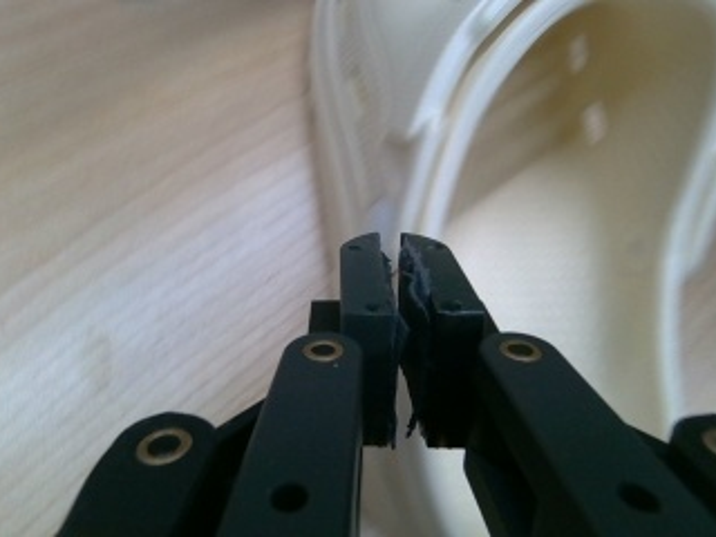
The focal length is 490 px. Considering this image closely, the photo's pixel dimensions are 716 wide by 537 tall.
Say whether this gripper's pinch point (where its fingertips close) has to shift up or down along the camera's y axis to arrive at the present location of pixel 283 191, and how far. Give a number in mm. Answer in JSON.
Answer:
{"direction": "up", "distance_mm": 31}

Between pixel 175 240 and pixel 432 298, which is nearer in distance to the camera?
pixel 432 298

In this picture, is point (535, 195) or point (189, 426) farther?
point (535, 195)

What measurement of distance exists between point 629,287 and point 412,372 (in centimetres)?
13.9

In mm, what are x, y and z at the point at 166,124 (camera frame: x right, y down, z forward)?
(-72, -54, 181)

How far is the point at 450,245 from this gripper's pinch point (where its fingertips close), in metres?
0.081

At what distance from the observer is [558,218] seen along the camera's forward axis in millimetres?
201

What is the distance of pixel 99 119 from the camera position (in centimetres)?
17.6

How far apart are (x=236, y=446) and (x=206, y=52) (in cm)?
17.6

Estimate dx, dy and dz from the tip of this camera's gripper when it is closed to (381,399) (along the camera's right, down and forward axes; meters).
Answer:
(-0.002, 0.020, -0.030)

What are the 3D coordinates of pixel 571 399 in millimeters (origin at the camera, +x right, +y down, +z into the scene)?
(28, 17, 64)

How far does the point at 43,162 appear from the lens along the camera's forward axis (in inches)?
6.56

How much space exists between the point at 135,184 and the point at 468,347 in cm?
14.0

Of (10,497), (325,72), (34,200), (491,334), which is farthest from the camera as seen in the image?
(325,72)

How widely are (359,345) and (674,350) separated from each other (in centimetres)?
17.2

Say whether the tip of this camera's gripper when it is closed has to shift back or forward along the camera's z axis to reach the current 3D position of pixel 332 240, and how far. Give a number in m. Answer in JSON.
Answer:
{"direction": "forward", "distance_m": 0.068}

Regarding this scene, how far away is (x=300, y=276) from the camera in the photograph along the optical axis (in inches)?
6.84

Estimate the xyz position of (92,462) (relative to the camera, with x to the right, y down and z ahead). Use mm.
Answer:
(-80, 58, 143)

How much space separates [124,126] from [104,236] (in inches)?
1.72

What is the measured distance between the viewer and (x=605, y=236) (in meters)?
0.195

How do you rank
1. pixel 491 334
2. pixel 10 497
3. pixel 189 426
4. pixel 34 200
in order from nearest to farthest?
pixel 189 426, pixel 491 334, pixel 10 497, pixel 34 200

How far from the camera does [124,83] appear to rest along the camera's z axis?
0.182m

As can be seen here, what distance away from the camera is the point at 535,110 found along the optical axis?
21.7 centimetres

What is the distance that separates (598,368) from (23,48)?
247mm

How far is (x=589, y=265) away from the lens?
18.9cm

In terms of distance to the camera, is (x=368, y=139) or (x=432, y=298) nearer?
(x=432, y=298)

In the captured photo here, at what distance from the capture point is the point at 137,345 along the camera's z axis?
0.509ft
